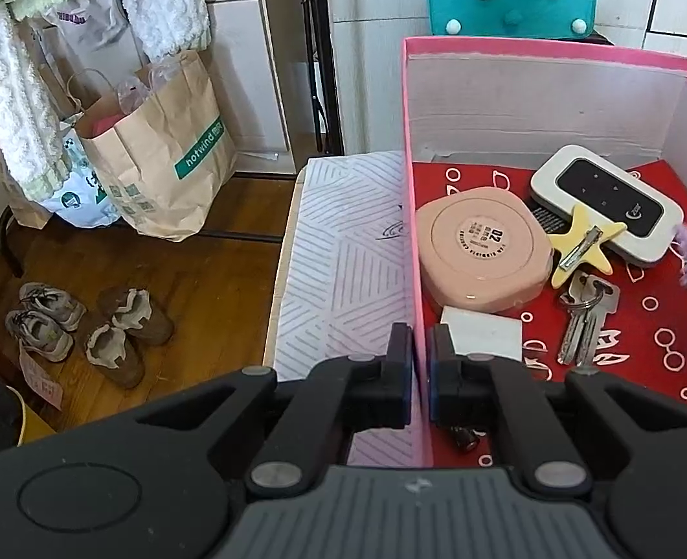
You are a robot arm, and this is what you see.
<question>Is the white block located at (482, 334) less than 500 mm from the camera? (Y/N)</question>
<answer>Y</answer>
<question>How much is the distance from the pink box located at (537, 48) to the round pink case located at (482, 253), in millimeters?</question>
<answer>133 mm</answer>
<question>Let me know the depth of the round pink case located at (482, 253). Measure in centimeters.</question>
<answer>Its depth is about 24.5 cm.</answer>
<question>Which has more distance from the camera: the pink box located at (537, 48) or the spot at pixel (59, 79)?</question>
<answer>the spot at pixel (59, 79)</answer>
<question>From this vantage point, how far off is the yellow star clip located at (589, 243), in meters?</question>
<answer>The yellow star clip located at (589, 243) sits about 0.239 m away.</answer>
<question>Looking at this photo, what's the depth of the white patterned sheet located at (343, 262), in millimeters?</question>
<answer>Roughly 288 mm.</answer>
